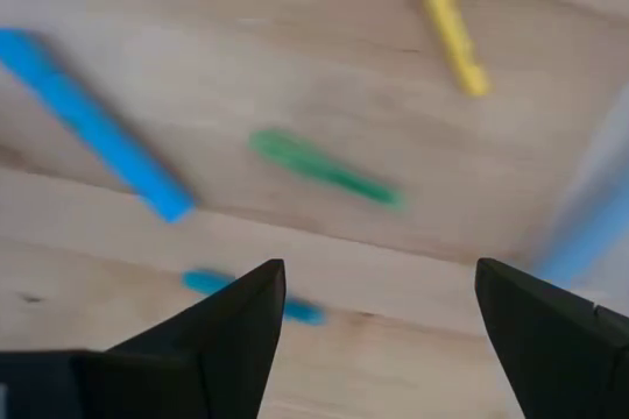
How much should the end effector move right or left, up or down, and forward or back to get to the green marker located at (281, 147)? Measure in cm. Digits only. Positive means right and down and forward.
Answer:
-4.7, -2.0, 10.4
how far do the fingers have to go forward to get to the blue marker located at (16, 48)
Measure in cm. Digits only.
Answer:
9.5
On which side, left or right, of the fingers is the blue marker located at (16, 48)?
Answer:
left
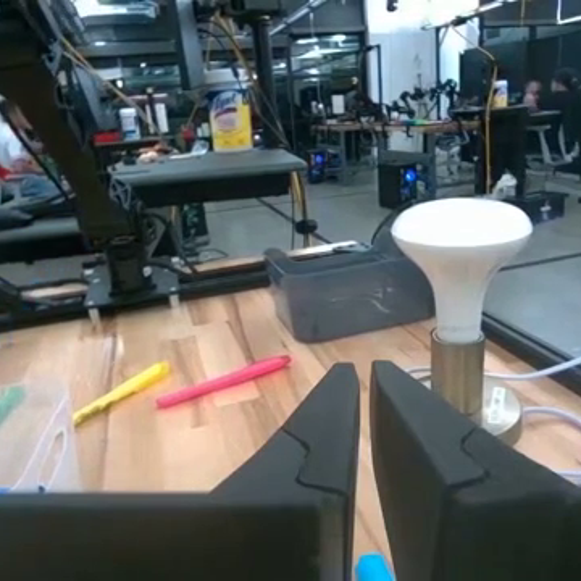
how far do the fingers have to go forward to get to the pink marker
Measure in cm. Digits only.
Answer:
37.2
On which side, left or right, of the fingers is the lamp?
Answer:
right
